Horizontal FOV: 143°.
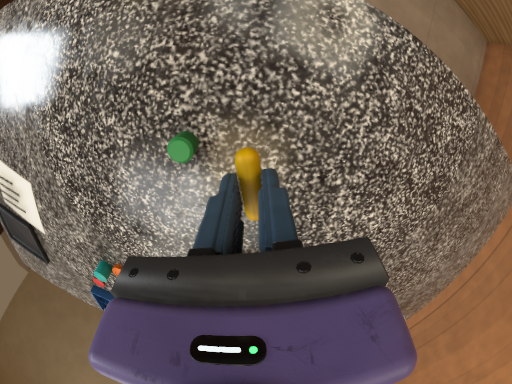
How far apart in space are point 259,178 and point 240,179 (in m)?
0.01

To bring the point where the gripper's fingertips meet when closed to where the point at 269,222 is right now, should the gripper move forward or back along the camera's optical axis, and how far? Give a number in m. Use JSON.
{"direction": "back", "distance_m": 0.059}

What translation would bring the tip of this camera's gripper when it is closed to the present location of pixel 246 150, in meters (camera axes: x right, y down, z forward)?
(-0.003, -0.024, -0.016)

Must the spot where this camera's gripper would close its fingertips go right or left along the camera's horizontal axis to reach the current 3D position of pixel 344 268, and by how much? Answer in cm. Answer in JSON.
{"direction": "right", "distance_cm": 3.0}

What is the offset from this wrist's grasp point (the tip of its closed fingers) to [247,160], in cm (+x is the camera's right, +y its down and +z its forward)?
(-0.2, -1.7, -1.8)

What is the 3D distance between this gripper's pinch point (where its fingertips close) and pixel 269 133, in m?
0.16

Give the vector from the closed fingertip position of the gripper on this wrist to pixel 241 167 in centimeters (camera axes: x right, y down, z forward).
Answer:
(-0.7, -1.3, -1.5)

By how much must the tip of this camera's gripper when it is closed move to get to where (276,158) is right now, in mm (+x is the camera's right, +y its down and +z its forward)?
(35, -48, 159)

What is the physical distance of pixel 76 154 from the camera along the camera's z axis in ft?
0.97

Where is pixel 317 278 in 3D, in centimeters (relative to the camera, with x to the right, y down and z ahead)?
(1.8, 2.5, 5.4)

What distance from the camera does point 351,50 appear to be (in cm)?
22.1

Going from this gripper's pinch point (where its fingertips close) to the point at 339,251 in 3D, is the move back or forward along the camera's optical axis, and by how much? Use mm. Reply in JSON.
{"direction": "back", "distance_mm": 92}

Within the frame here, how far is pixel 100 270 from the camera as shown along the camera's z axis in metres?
0.44

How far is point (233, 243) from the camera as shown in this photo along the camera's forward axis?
0.349 feet

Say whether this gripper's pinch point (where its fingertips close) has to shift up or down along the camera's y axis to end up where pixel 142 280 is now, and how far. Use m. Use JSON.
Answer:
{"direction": "down", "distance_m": 0.035}

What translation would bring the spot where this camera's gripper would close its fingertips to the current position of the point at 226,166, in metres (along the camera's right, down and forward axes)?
(-0.043, -0.036, 0.166)

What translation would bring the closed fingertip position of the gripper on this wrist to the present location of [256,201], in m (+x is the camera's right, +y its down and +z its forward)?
(0.004, 0.011, 0.000)

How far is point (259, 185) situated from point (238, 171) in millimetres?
18

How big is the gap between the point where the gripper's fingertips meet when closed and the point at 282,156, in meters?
0.17

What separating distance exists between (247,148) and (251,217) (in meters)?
0.06
